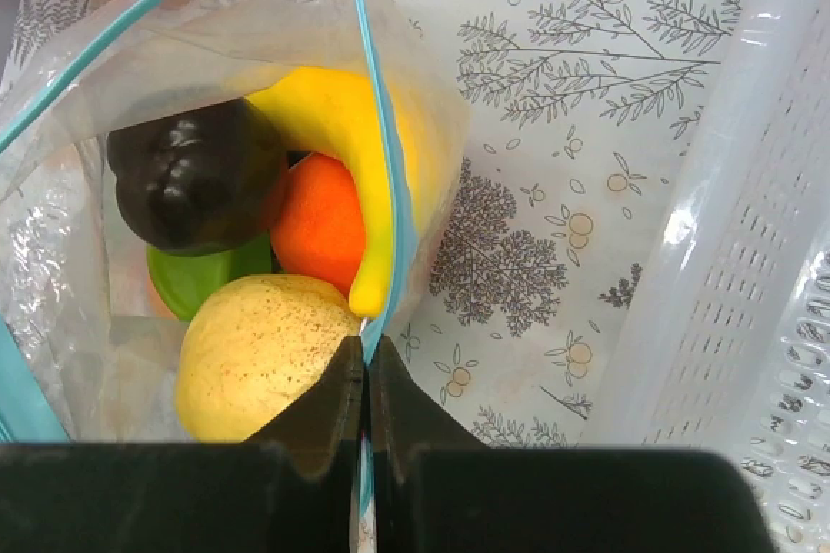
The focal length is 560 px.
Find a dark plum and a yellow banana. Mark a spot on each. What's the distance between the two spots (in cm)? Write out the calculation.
Dark plum: pixel (195, 172), depth ≈ 18.6 cm
Yellow banana: pixel (346, 143), depth ≈ 18.7 cm
Difference across the image ≈ 5.1 cm
Depth difference = 18.7 - 18.6 = 0.1 cm
Straight-line distance = √(difference across the image² + depth difference²) = √(5.1² + 0.1²) = 5.1 cm
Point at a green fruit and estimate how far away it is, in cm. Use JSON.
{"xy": [195, 279], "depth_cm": 22.3}
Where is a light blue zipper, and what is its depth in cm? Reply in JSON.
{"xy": [397, 193], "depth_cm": 15.7}
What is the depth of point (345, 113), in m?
0.189
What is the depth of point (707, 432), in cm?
21.8
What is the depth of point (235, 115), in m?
0.196
